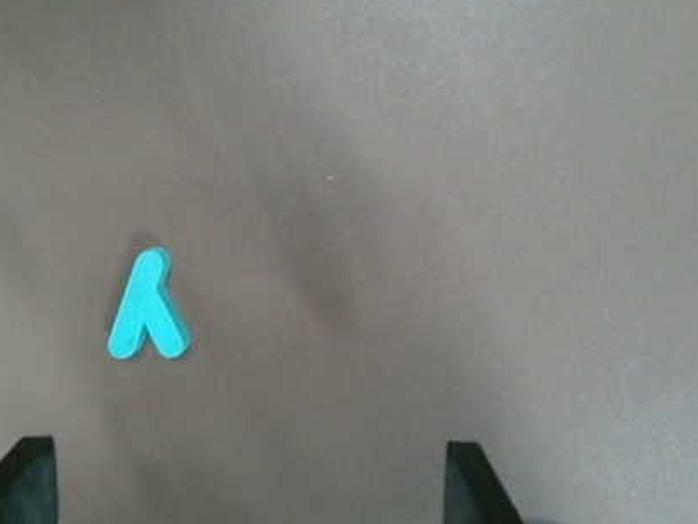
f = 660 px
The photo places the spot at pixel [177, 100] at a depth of 19 cm.
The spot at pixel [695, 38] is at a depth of 19 cm.
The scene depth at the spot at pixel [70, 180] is 20 cm.
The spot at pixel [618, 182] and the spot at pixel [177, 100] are 13 cm apart.
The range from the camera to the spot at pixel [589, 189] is 19 cm.
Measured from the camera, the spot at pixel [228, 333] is 20 cm away.
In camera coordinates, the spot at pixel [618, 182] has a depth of 19 cm.
